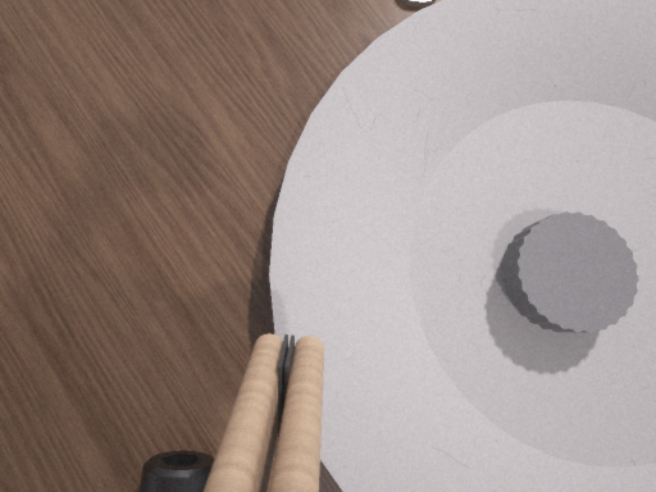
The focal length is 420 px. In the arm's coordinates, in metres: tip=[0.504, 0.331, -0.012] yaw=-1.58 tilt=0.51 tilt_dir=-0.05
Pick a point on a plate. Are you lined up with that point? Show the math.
Plate: at (438, 231)
Going straight down, the gripper lands at: (296, 361)
Error right in the picture ≈ 0.056 m
Error up in the picture ≈ 0.054 m
Picture right, in the arm's axes = (cos(yaw), sin(yaw)) = (cos(-1.58), sin(-1.58)) = (-0.009, -1.000)
Picture up, in the arm's axes = (-sin(yaw), cos(yaw)) = (1.000, -0.009)
Move = error right × picture right + error up × picture up = 0.056 × (-0.009, -1.000) + 0.054 × (1.000, -0.009) = (0.053, -0.056) m
Goal = tip + move = (0.504, 0.331) + (0.053, -0.056) = (0.557, 0.275) m
Length of the move = √(0.053² + (-0.056)²) = 0.077 m
Lined up (within 0.02 m)? 0.077 ≥ 0.02, so no
